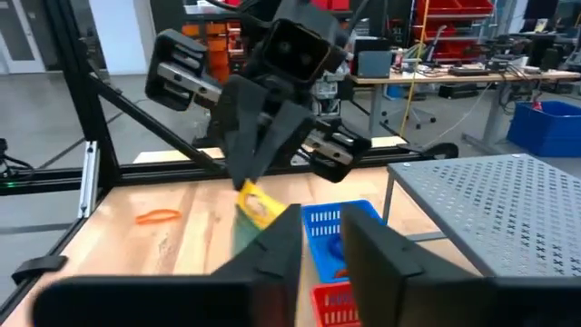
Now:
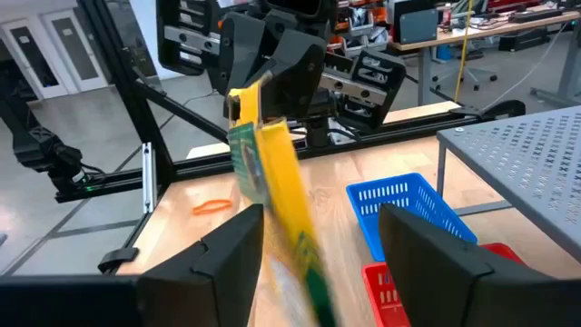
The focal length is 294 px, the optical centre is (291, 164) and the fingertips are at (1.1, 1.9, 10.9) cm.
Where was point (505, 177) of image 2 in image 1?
[442, 211]
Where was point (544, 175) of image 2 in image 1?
[473, 212]
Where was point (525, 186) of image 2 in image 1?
[457, 220]
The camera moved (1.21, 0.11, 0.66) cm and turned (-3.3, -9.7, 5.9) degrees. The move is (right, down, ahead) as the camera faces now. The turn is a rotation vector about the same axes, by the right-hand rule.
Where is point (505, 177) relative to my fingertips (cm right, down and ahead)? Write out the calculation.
Same point in image 1: (442, 211)
Lens distortion: small
Corrected for the turn = (442, 211) rotated by (3.3, 9.7, -5.9) degrees = (514, 178)
Parallax in x = 514 - 505 = 9 px, too small to triangulate
Depth by eye ≈ 27.1 cm
Right of the camera ≈ 19.9 cm
Down from the camera ≈ 1.2 cm
From the fingertips = (right, down, depth) - fingertips = (19.9, 1.2, 27.1) - (1.1, 1.9, 10.9) = (18.8, -0.7, 16.2) cm
Between the fingers? no
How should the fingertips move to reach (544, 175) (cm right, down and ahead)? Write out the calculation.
Same point in image 1: (473, 212)
Lens distortion: small
Corrected for the turn = (473, 212) rotated by (3.3, 9.7, -5.9) degrees = (553, 176)
Parallax in x = 553 - 544 = 9 px, too small to triangulate
Depth by eye ≈ 26.3 cm
Right of the camera ≈ 22.9 cm
Down from the camera ≈ 1.0 cm
From the fingertips = (right, down, depth) - fingertips = (22.9, 1.0, 26.3) - (1.1, 1.9, 10.9) = (21.8, -0.9, 15.4) cm
Between the fingers? no
